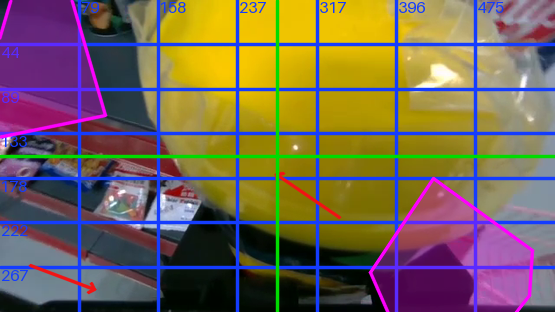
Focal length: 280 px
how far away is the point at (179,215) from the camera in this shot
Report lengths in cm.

Roughly 65.4 cm from the viewpoint.

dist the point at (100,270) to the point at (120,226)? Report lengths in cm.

Approximately 48.6 cm.

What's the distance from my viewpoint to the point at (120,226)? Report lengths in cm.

The depth is 66.8 cm.

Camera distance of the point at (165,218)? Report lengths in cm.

Around 65.5 cm.

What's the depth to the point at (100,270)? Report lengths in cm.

About 100.2 cm.

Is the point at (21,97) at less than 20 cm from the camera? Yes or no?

No

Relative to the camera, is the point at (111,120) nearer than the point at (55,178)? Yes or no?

Yes

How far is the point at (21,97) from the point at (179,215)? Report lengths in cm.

Roughly 39.4 cm.

